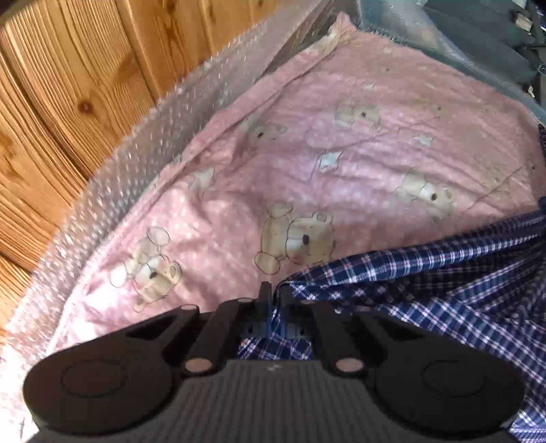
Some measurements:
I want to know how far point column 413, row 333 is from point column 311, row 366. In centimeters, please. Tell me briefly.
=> Around 3.8 cm, point to point.
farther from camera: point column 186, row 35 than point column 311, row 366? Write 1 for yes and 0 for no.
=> 1
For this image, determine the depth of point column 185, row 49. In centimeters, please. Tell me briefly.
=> About 18.9 cm from the camera.
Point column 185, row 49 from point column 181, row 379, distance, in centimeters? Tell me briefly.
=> Estimated: 26.1 cm.
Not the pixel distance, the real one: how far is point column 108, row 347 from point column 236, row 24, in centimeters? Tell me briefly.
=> Somewhere around 32.3 cm.
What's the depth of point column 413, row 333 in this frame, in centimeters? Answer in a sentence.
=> Point column 413, row 333 sits about 7.0 cm away.
